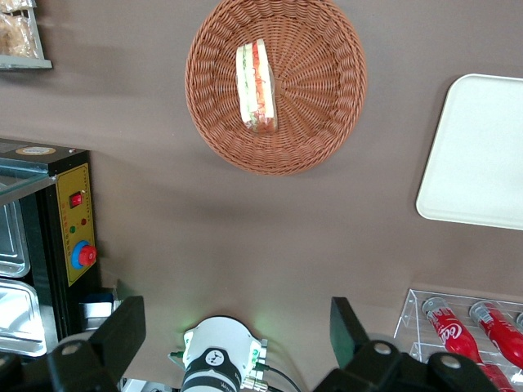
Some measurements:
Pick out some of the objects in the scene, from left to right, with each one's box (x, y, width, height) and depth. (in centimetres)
- silver metal tray: [0, 279, 47, 78], 66.4 cm
- gray rack: [0, 8, 52, 62], 53.1 cm
- black yellow oven: [0, 139, 101, 220], 57.4 cm
- silver metal tray: [0, 201, 30, 77], 62.0 cm
- round wicker basket: [186, 0, 180, 175], 52.9 cm
- packaged bread: [236, 39, 41, 95], 48.0 cm
- clear plastic bin: [394, 289, 129, 103], 72.6 cm
- white rectangular tray: [417, 74, 106, 155], 58.3 cm
- red soda bottle: [422, 297, 94, 95], 58.7 cm
- red soda bottle: [470, 301, 53, 67], 58.8 cm

